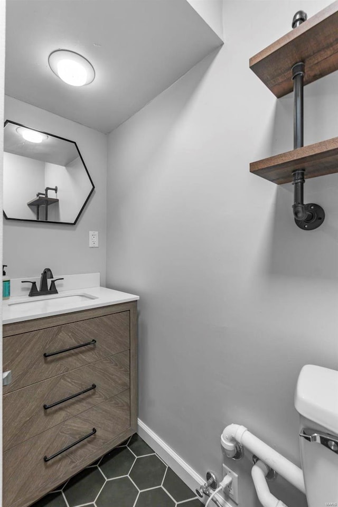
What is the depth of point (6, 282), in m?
1.48
